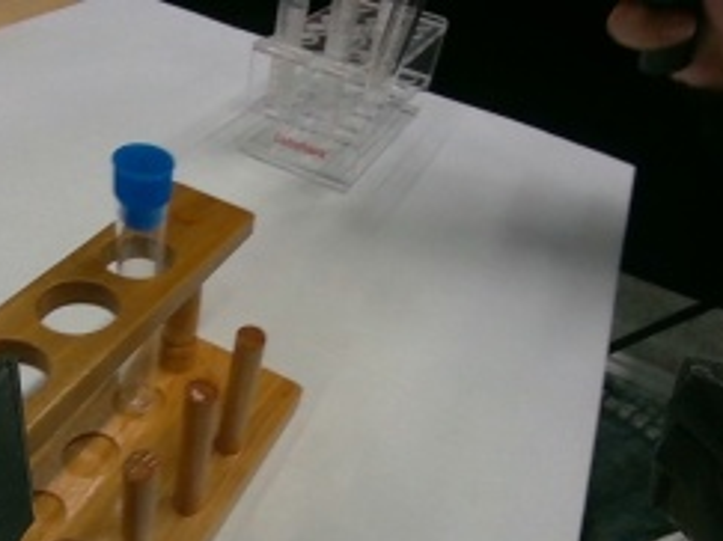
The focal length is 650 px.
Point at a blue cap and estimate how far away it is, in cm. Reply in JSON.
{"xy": [141, 159], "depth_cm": 17.0}
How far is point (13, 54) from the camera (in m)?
0.486
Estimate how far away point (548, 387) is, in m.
0.315
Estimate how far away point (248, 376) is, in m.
0.208
